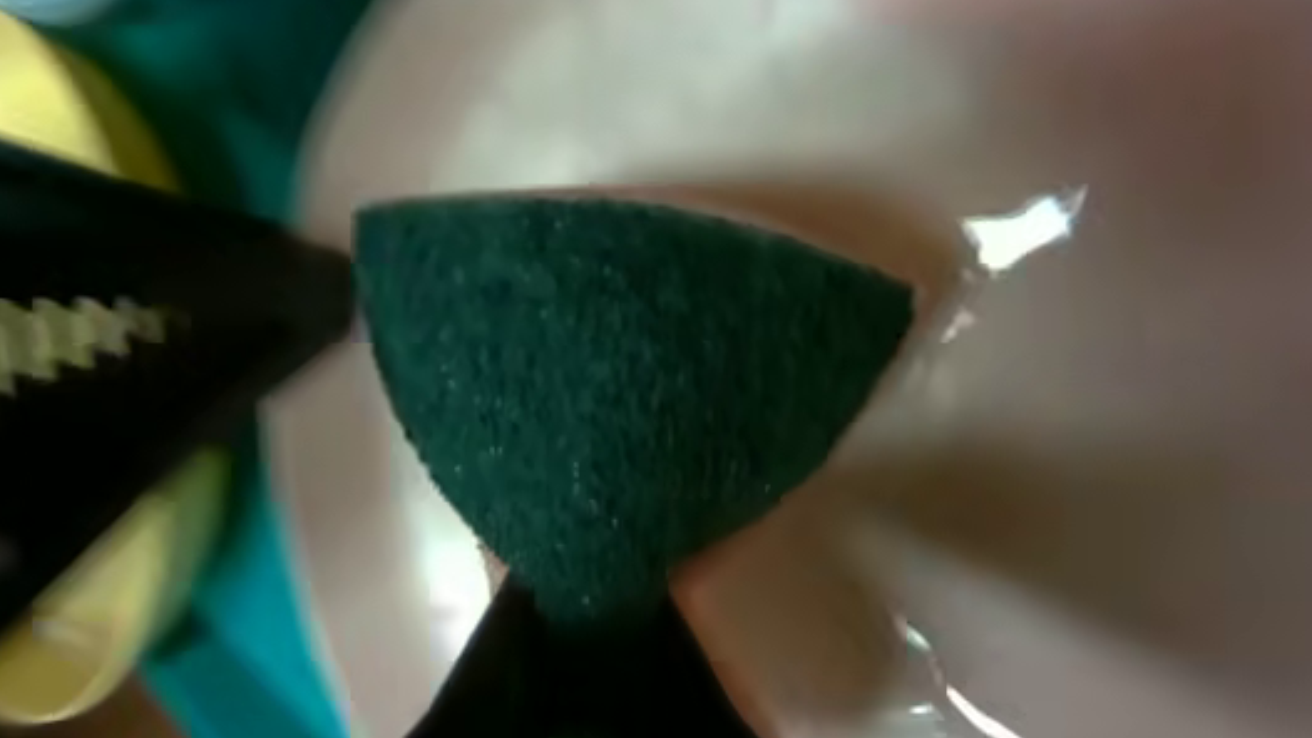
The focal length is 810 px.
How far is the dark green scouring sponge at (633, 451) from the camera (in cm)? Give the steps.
Actual size ≈ 3.8 cm
Endpoints: (633, 205), (633, 617)
Size in pixels = 617 − 205 = 412 px
Depth = focal length × actual size ÷ size in pixels = 810 × 3.8 ÷ 412 = 7.5 cm
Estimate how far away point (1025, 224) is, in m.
0.09
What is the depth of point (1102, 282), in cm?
8.9
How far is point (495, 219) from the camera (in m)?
0.08
